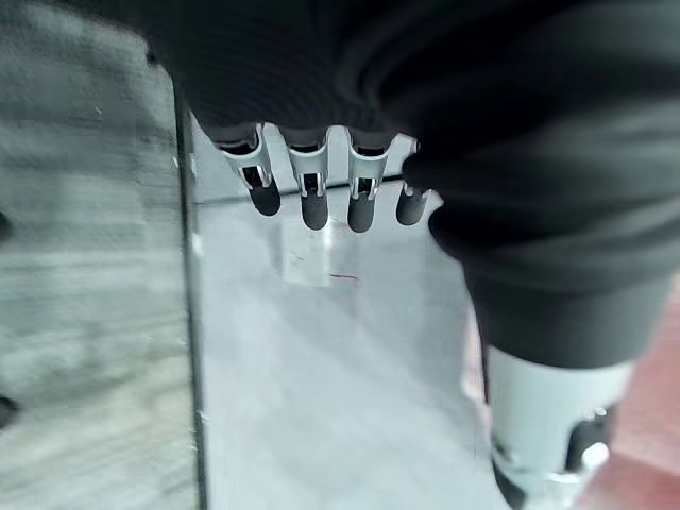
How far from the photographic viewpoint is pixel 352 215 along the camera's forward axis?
18.6 centimetres

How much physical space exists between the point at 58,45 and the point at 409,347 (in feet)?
2.153

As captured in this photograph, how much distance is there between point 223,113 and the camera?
0.091 meters

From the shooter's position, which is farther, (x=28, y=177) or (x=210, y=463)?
(x=210, y=463)

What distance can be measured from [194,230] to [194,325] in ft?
0.628

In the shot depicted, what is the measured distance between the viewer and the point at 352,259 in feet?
1.199

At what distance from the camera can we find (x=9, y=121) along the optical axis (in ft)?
1.489

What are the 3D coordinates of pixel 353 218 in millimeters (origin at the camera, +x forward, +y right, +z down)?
(187, 3, -31)

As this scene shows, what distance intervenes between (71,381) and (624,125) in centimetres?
72.1

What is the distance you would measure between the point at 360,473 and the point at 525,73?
43.3 centimetres

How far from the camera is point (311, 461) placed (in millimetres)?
454

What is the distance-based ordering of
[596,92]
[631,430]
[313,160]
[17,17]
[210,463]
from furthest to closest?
[210,463]
[17,17]
[631,430]
[313,160]
[596,92]

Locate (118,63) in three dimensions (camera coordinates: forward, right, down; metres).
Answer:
(0.538, -0.373, -0.342)

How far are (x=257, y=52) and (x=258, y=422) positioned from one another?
22.14 inches

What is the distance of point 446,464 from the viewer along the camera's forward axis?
311 mm

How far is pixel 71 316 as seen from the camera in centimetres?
53.0

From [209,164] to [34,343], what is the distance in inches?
15.04

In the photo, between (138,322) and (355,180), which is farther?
(138,322)

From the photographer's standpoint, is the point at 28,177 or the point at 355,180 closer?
the point at 355,180

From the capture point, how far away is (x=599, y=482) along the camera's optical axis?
196mm

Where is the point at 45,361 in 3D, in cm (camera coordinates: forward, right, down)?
(51.2, -46.9, 13.6)

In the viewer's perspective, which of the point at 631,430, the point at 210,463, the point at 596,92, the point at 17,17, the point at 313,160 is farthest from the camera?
the point at 210,463

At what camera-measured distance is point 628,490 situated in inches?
7.31
